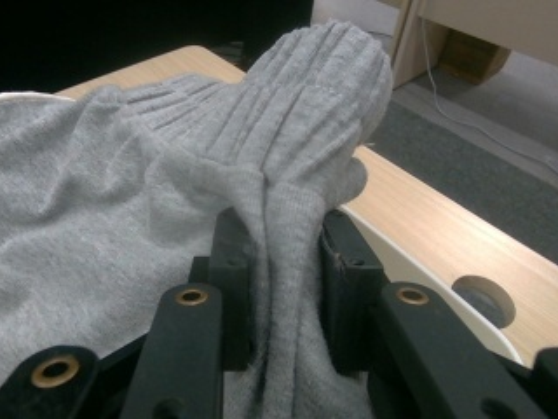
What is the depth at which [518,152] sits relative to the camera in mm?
1536

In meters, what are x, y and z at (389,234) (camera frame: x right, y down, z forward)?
(0.106, 0.024, 0.378)

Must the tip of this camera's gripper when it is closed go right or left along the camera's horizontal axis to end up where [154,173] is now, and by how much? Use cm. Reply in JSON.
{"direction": "left", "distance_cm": 4.5}

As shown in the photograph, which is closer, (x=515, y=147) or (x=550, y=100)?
(x=515, y=147)

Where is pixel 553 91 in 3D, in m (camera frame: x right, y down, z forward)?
(1.248, -0.539, 1.844)

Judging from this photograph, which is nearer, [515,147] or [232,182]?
[232,182]

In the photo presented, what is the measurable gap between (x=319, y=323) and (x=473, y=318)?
0.553ft

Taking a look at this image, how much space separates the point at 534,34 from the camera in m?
1.34

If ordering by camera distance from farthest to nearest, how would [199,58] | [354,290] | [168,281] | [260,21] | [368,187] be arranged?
1. [260,21]
2. [199,58]
3. [368,187]
4. [168,281]
5. [354,290]

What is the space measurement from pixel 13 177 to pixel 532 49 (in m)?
1.63

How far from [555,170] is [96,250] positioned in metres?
1.73

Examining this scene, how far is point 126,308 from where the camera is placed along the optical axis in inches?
4.79

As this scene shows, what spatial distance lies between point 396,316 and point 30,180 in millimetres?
150

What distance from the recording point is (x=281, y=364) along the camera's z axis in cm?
7.7

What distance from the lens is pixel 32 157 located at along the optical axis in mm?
151

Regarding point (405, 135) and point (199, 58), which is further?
point (405, 135)

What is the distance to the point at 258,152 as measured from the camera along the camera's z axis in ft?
0.32

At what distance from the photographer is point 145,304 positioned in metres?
0.12

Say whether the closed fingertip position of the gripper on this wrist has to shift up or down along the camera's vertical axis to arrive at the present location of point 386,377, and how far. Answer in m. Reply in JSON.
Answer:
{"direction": "down", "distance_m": 0.025}

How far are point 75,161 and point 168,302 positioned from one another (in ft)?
0.36

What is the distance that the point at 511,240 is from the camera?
0.38 m

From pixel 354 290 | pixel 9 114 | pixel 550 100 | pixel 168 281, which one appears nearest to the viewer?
pixel 354 290

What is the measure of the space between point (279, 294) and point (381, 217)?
32.7 cm

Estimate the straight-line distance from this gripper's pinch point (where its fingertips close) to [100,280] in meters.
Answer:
0.07

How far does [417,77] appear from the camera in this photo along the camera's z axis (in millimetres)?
1853

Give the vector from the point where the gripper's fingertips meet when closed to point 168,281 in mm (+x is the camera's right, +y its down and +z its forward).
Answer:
(-35, 18, 11)

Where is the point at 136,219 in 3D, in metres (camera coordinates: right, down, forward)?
(-0.057, 0.004, 0.146)
